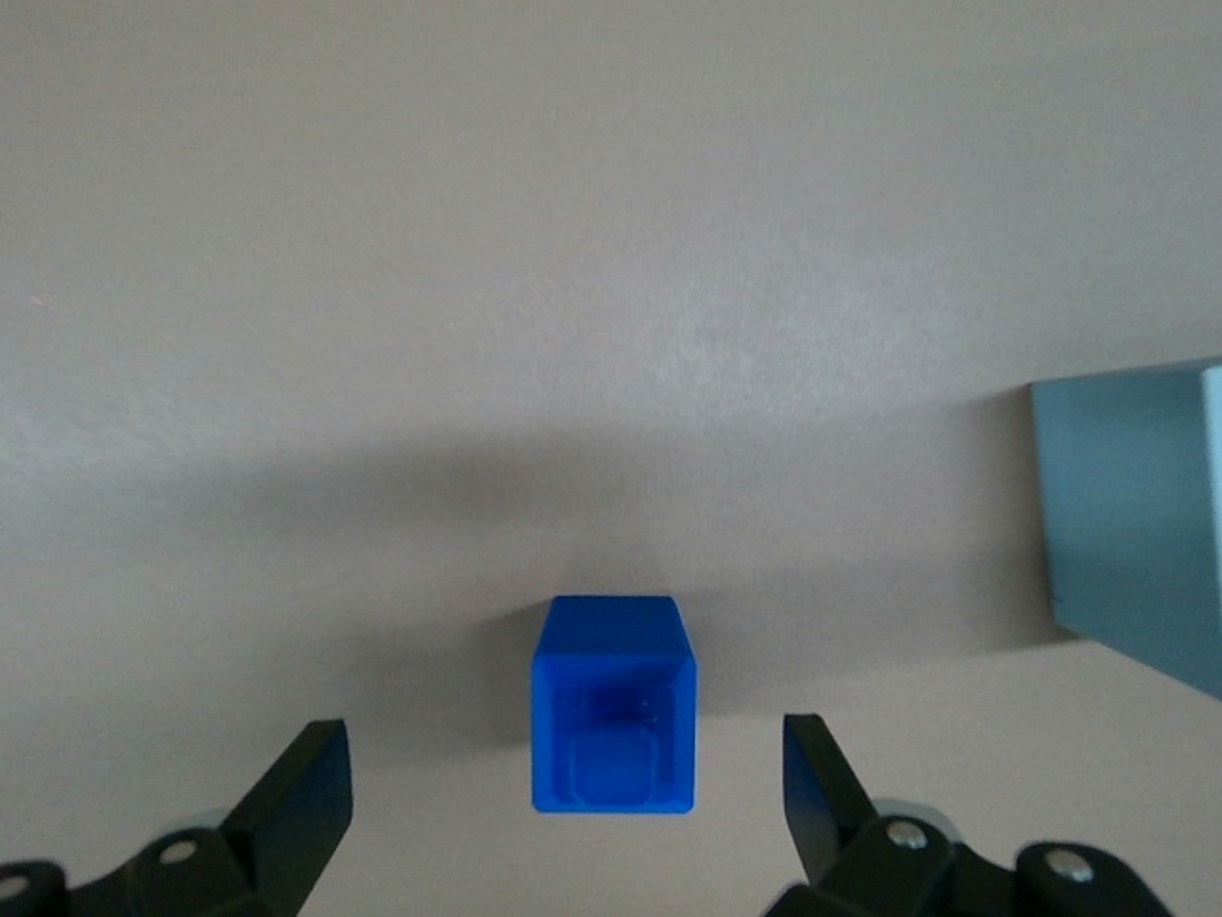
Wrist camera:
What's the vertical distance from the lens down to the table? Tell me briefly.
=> It's 26.6 centimeters up.
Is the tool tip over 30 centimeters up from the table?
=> No
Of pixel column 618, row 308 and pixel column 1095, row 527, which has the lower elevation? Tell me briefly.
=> Pixel column 618, row 308 is lower.
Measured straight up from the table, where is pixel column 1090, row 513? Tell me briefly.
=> Its height is 3.3 centimeters.
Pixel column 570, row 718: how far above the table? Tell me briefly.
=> Its height is 7.0 centimeters.
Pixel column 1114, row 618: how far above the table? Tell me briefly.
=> It's 4.0 centimeters up.
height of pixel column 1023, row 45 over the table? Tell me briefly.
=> It's 0.0 centimeters up.
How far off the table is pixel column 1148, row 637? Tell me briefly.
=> Its height is 5.4 centimeters.
